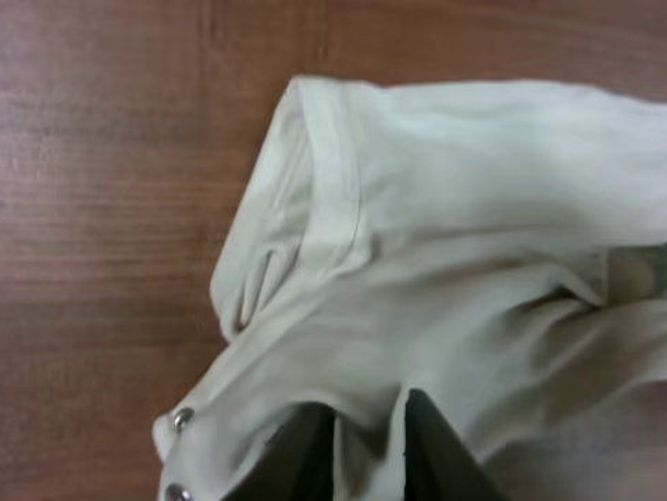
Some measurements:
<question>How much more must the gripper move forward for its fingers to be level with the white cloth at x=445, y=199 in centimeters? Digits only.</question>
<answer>9.1</answer>
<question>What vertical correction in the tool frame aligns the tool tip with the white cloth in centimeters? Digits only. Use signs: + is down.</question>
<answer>-1.5</answer>
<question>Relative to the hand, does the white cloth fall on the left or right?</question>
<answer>right</answer>
